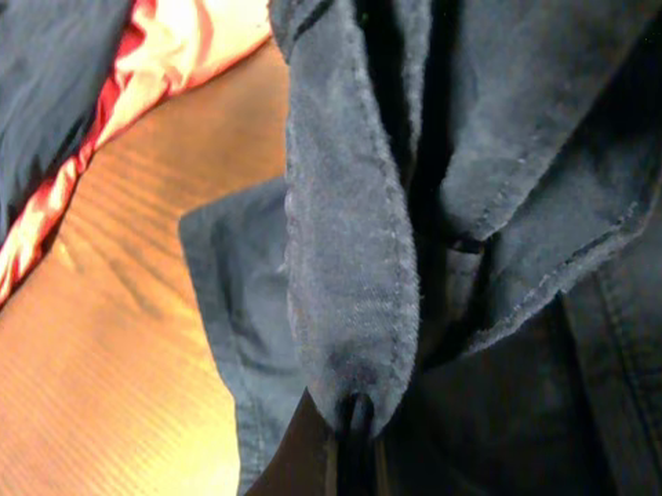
Q1. How far away from the viewer does point (305, 437) sit (centimetres)? Number only.
A1. 7.0

Q2. Compute the depth of point (335, 223) in camera coordinates. Measure in centimetres. Number only.
A2. 8.0

Q3. in the picture how much farther away point (47, 225) is than point (135, 462)
Measure in centimetres. Number only.
A3. 8.8

Q4. For this image, is point (199, 473) less than 50cm away from the camera?
A4. Yep.

Q5. What's the camera's distance to point (225, 305) (centimetres)? Number only.
A5. 25.5

Q6. how far between point (47, 225) and point (36, 440)
Measure in centimetres. Number only.
A6. 14.7

